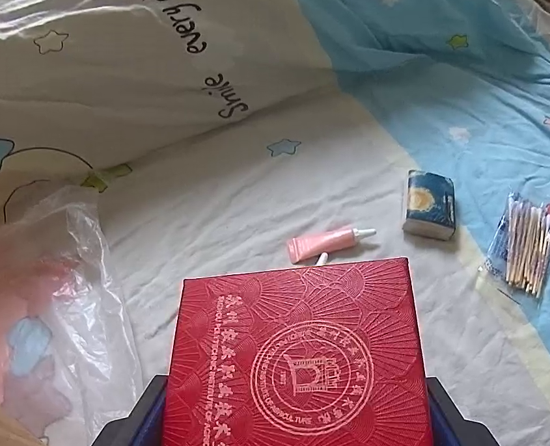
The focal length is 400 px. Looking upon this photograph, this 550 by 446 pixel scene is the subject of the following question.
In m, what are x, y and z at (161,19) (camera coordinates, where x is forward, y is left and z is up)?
(0.361, 0.116, 0.211)

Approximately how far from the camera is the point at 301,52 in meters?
0.423

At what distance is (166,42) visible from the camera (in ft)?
1.214

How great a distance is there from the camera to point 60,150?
15.53 inches

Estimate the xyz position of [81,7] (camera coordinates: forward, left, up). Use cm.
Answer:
(34.3, 20.2, 23.4)

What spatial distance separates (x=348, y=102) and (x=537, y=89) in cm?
28.6

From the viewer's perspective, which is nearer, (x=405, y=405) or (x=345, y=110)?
(x=405, y=405)

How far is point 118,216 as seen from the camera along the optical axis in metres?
0.396

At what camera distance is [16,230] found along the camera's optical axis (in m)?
0.352

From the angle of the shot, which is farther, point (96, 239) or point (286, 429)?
point (96, 239)

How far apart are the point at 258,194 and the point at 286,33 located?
7.26 inches

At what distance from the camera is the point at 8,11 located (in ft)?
1.079

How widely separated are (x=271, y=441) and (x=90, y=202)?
0.349 m

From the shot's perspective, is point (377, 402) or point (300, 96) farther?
point (300, 96)

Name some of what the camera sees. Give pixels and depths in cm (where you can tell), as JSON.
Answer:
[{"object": "pink tube", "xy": [327, 244], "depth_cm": 32.9}, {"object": "crumpled clear plastic bag", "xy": [77, 283]}, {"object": "small blue tissue pack", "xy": [431, 205], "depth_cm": 32.5}, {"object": "red box", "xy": [298, 394], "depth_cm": 9.0}, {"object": "bunched quilt", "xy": [83, 49], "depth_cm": 34.8}]

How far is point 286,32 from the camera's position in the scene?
0.405 metres

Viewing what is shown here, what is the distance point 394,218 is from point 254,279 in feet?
0.851

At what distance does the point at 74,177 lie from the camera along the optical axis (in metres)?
0.421
